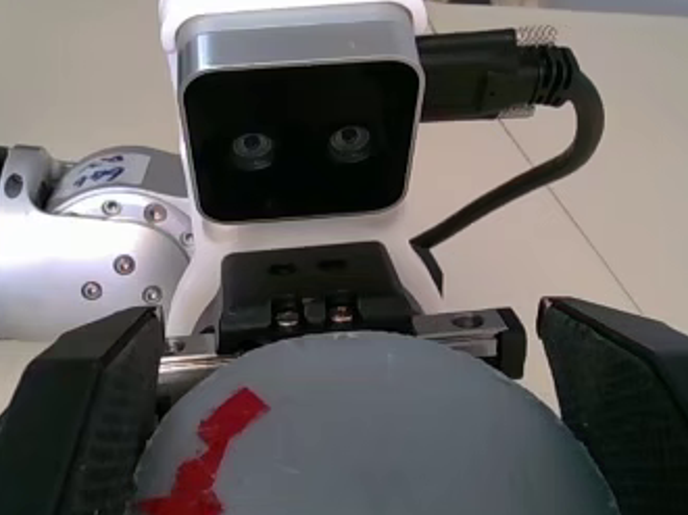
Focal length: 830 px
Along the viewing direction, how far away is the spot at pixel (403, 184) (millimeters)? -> 155 mm
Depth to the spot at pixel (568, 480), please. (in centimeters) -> 8.0 cm
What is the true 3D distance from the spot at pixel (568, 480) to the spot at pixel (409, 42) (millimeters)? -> 77 mm
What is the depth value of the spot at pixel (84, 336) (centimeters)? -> 8.4 cm
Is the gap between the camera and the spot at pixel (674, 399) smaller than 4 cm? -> no
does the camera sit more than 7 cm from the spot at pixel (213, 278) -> yes
